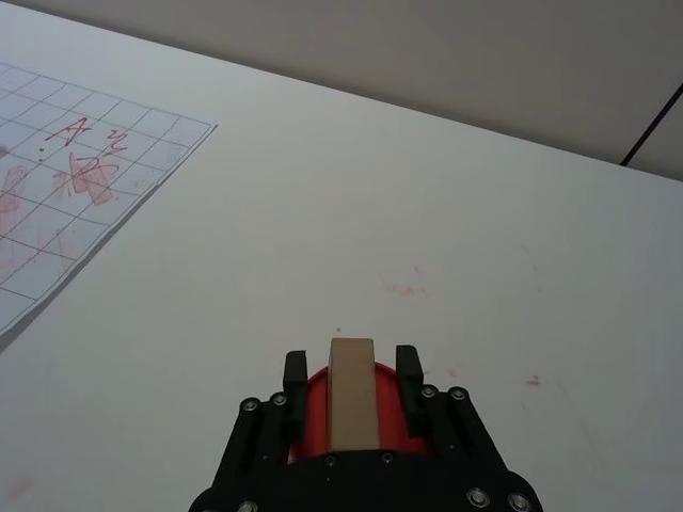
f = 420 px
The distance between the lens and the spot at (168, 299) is 23.2 centimetres.
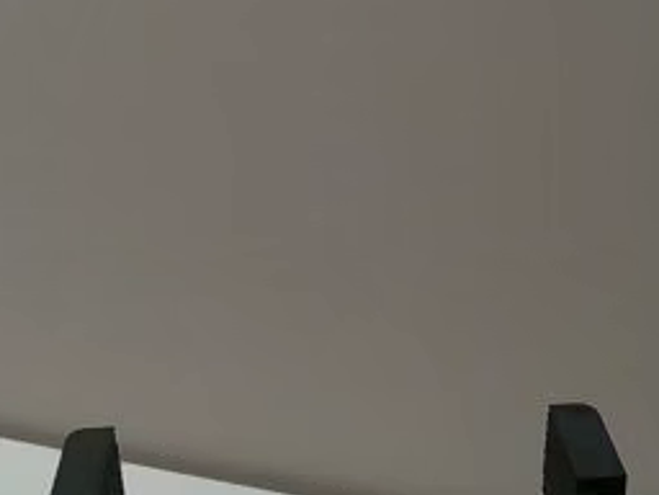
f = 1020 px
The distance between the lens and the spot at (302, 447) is 46.6 centimetres.
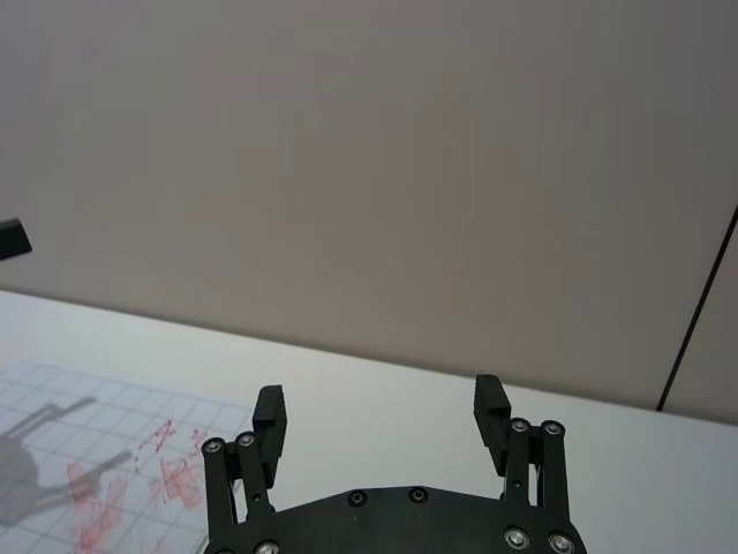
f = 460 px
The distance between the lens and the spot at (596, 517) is 32.1 centimetres.
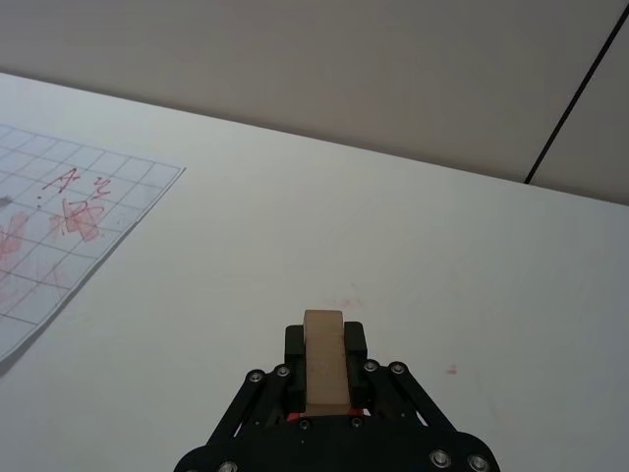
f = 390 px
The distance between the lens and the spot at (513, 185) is 35.3 centimetres.
